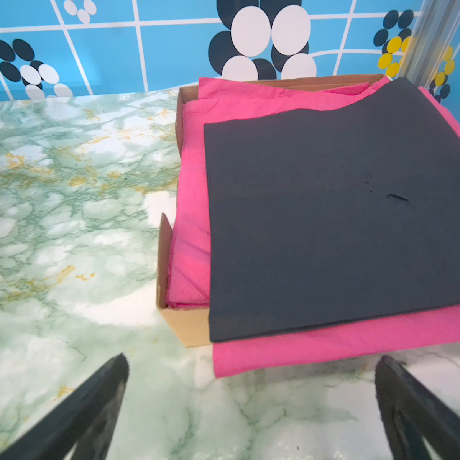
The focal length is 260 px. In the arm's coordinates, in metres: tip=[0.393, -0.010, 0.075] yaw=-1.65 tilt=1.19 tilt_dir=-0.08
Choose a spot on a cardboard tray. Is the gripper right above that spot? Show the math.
Cardboard tray: pixel (187, 321)
Going straight down, the gripper lands at: (247, 371)
Offset right in the image ≈ -0.029 m
Offset up in the image ≈ 0.026 m
Image right, in the arm's axes = (cos(yaw), sin(yaw)) = (cos(-1.65), sin(-1.65)) = (-0.079, -0.997)
Image up, in the arm's axes = (-sin(yaw), cos(yaw)) = (0.997, -0.079)
Move = offset right × image right + offset up × image up = -0.029 × (-0.079, -0.997) + 0.026 × (0.997, -0.079) = (0.028, 0.027) m
New position = tip + move = (0.393, -0.010) + (0.028, 0.027) = (0.421, 0.017) m
Length of the move = √(0.028² + 0.027²) = 0.039 m
Lined up (within 0.02 m)? 0.039 ≥ 0.02, so no
